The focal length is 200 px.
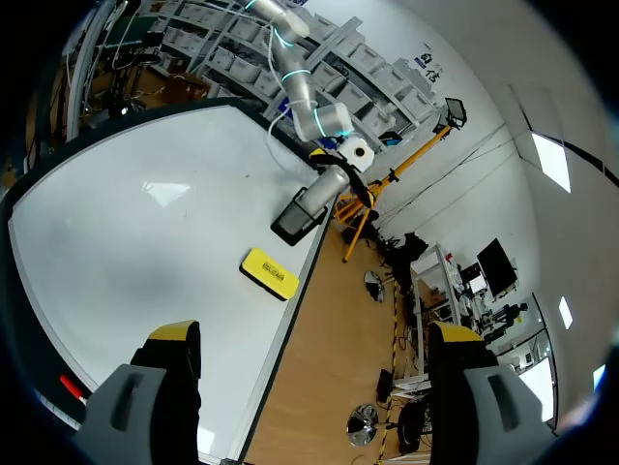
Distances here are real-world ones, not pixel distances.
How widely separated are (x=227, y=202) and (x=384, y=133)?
1.84 m

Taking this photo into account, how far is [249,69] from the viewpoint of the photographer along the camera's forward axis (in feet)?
4.81

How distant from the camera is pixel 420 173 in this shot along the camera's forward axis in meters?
2.24

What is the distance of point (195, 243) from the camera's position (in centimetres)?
31.2

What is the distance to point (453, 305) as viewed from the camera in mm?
1456

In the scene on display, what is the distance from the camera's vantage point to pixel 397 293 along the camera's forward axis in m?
2.38

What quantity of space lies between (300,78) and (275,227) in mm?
424

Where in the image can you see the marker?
[70, 388]

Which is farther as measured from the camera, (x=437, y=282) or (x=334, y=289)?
(x=437, y=282)

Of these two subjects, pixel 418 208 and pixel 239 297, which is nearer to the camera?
pixel 239 297

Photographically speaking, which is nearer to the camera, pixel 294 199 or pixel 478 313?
pixel 294 199

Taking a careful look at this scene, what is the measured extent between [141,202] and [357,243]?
2.27 meters

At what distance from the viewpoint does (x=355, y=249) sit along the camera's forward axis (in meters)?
2.26

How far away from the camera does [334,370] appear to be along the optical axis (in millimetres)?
1219

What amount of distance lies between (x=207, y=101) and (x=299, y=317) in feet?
4.38

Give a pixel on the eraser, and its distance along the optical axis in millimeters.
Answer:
[270,271], 358 millimeters

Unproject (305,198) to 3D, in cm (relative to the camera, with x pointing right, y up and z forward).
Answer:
(-2.0, 8.5, 44.0)

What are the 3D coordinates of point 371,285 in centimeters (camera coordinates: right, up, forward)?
(60.8, -50.9, 206.5)

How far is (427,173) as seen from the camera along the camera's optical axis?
2.21m
